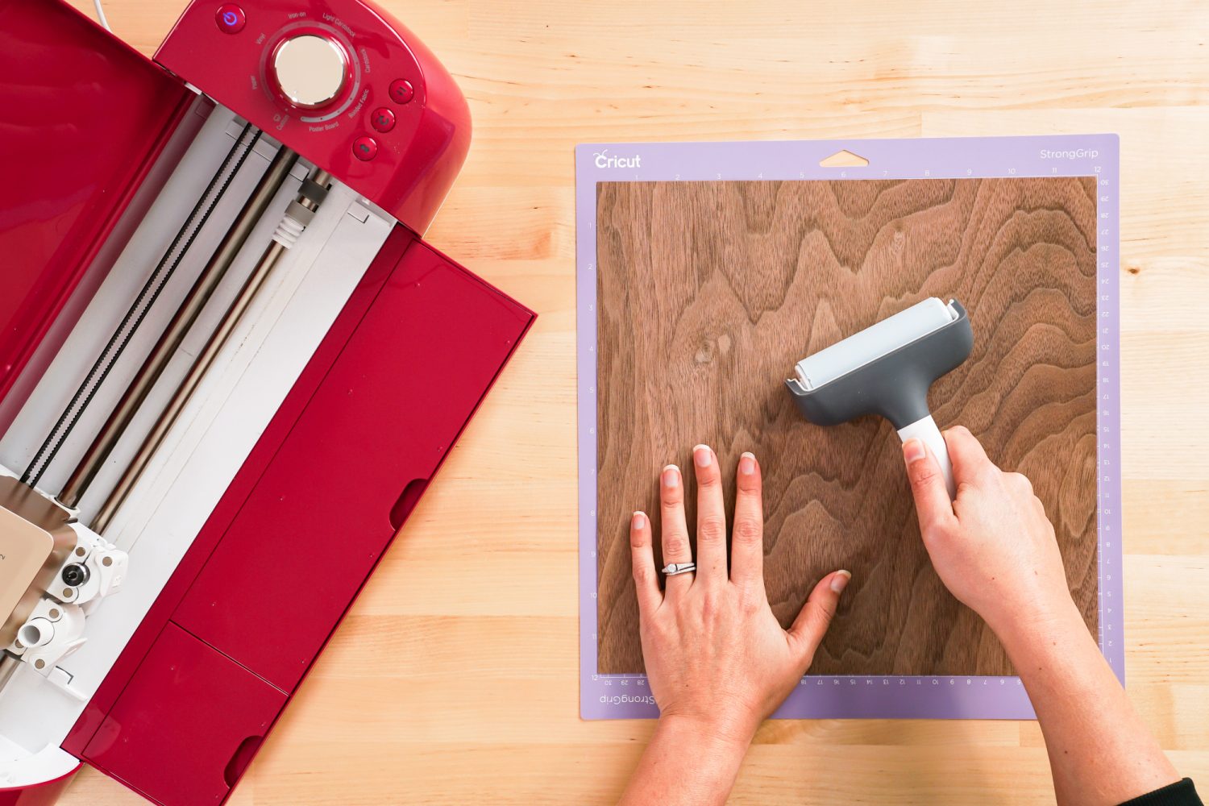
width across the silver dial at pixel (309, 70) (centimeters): 3.7
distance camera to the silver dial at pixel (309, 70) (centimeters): 47.6
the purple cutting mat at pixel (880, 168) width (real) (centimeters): 35.3
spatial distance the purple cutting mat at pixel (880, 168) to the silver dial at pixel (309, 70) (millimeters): 364
